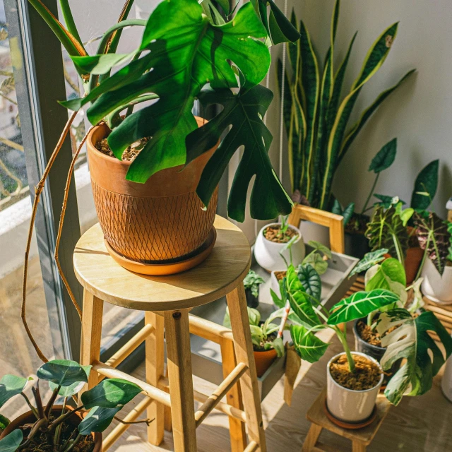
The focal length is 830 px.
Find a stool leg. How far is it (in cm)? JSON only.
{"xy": [248, 360], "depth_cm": 158.8}
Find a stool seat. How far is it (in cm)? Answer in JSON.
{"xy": [169, 286], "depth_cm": 133.5}
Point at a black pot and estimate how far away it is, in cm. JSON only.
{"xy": [357, 244], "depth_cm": 253.6}
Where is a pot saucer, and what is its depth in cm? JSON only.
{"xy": [166, 264], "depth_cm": 134.3}
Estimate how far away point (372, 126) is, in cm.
258.3
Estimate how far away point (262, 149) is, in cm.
126.8
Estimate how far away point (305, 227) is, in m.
2.59
